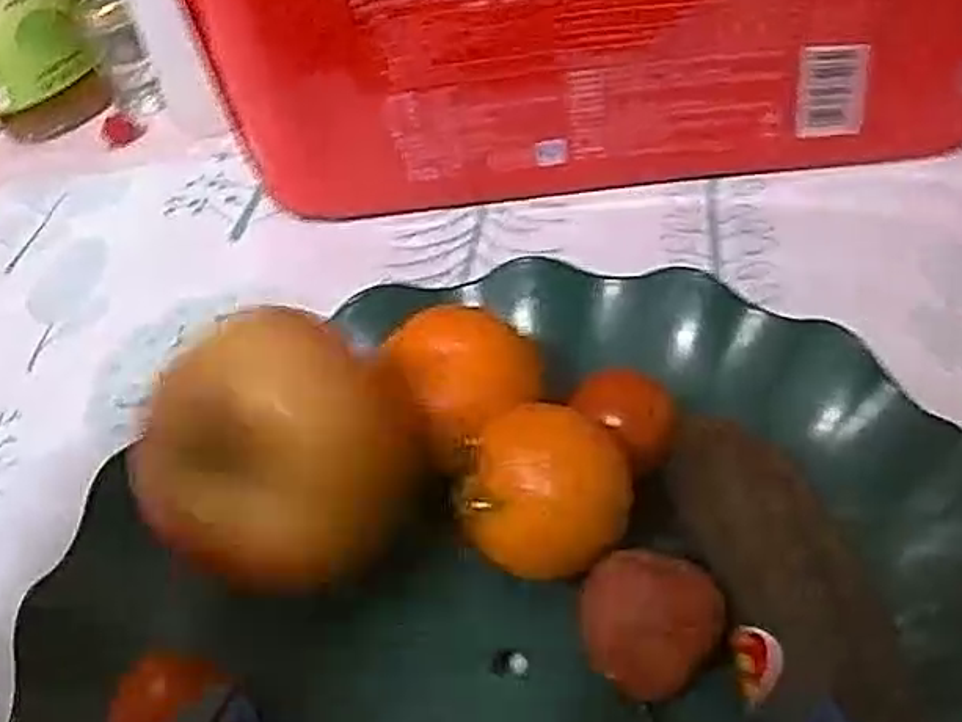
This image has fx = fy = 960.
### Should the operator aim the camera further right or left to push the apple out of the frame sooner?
right

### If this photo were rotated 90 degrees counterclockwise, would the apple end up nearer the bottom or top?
bottom

